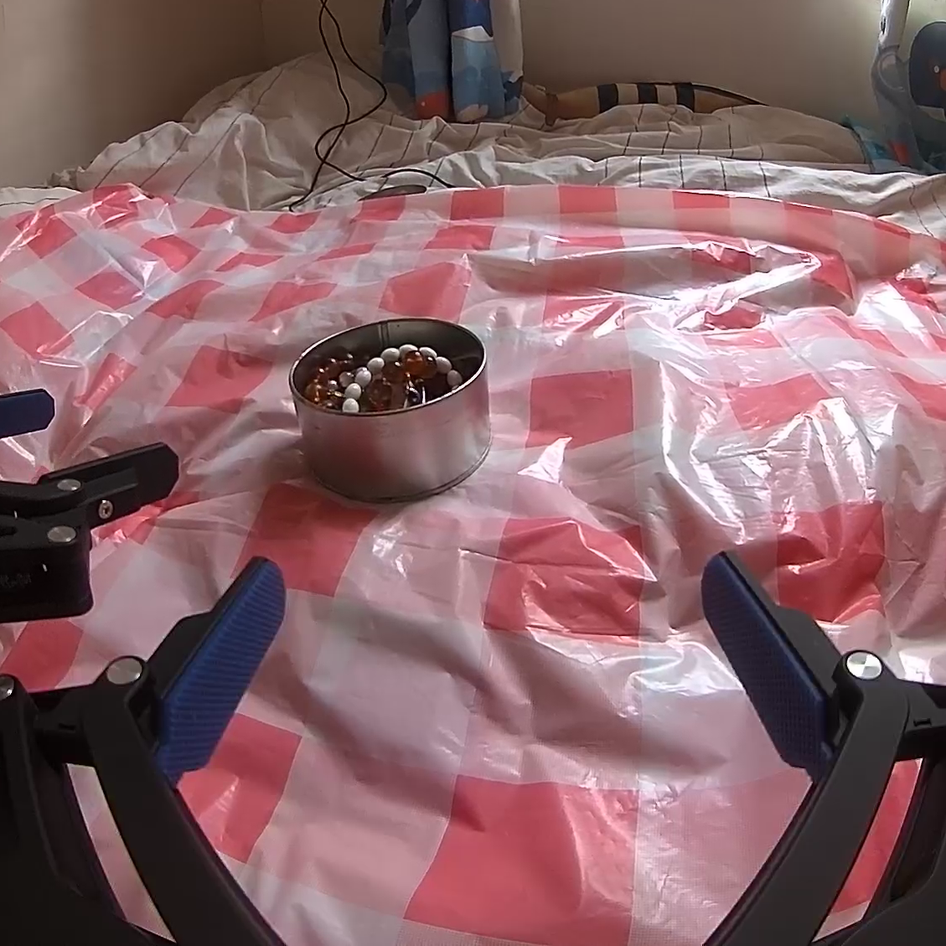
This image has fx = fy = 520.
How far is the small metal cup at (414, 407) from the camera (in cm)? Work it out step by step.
Actual span ≈ 8.8 cm
Edges: (301, 426), (488, 395)
Span in the image = √((488 − 301)² + (426 − 395)²) = 190 px
Depth = focal length × actual span / span in the image = 520 × 8.8 / 190 = 24.1 cm
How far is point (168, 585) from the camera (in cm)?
19.3
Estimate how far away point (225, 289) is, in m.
0.387
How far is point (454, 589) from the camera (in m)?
0.184
